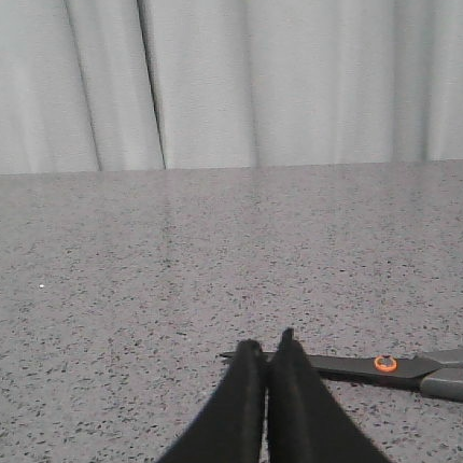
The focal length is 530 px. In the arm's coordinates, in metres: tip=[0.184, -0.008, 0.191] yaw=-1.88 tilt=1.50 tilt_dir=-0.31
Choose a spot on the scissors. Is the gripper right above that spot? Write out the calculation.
Scissors: at (462, 373)
Going straight down, the gripper lands: below the image
Gap right in the image ≈ 0.088 m
Gap up in the image ≈ 0.099 m
Image right, in the arm's axes = (cos(yaw), sin(yaw)) = (cos(-1.88), sin(-1.88)) = (-0.304, -0.953)
Image up, in the arm's axes = (-sin(yaw), cos(yaw)) = (0.953, -0.304)
Move = gap right × image right + gap up × image up = 0.088 × (-0.304, -0.953) + 0.099 × (0.953, -0.304) = (0.068, -0.114) m
Goal = tip + move = (0.184, -0.008) + (0.068, -0.114) = (0.252, -0.122) m
Distance to move = √(0.068² + (-0.114)²) = 0.133 m
Lined up (within 0.02 m)? 0.133 ≥ 0.02, so no
